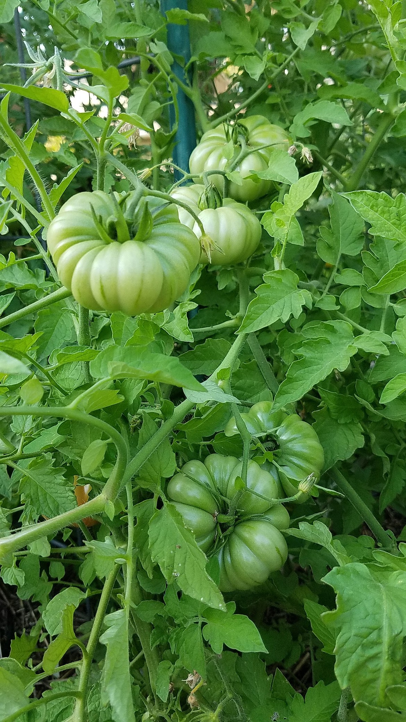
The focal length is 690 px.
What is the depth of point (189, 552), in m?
0.397
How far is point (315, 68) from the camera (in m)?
0.651
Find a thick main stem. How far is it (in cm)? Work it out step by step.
Position in the image: (361, 509)
Endpoints: (331, 468), (391, 548)
Size in the image = √((391 - 331)² + (548 - 468)²) = 100 px
Real size ≈ 8.3 cm
Depth = focal length · real size / size in the image = 690 · 8.3 / 100 = 57.3 cm
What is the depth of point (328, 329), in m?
0.490
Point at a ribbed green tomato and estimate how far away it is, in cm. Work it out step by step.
Position in the image: (122, 253)
Endpoints: (48, 232), (190, 273)
Size in the image = √((190 - 48)² + (273 - 232)²) = 148 px
Real size ≈ 7.7 cm
Depth = focal length · real size / size in the image = 690 · 7.7 / 148 = 35.9 cm
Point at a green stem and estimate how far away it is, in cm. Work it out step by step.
Position in the image: (175, 416)
Endpoints: (0, 544), (245, 334)
Size in the image = √((245 - 0)² + (544 - 334)²) = 323 px
Real size ≈ 20.7 cm
Depth = focal length · real size / size in the image = 690 · 20.7 / 323 = 44.2 cm
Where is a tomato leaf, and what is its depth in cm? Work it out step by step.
Position in the image: (181, 556)
Endpoints: (155, 512), (217, 609)
Size in the image = √((217 - 155)² + (609 - 512)²) = 115 px
Real size ≈ 6.6 cm
Depth = focal length · real size / size in the image = 690 · 6.6 / 115 = 39.6 cm
